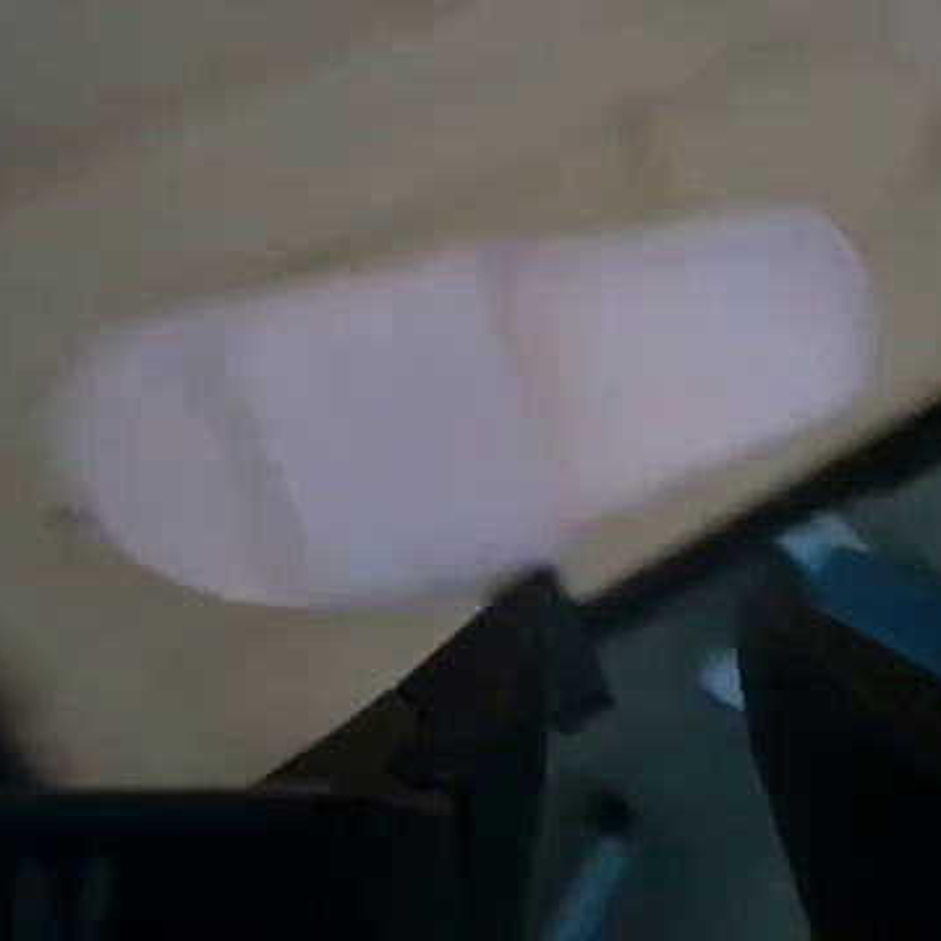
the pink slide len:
0.267 meters
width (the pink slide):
0.112 meters
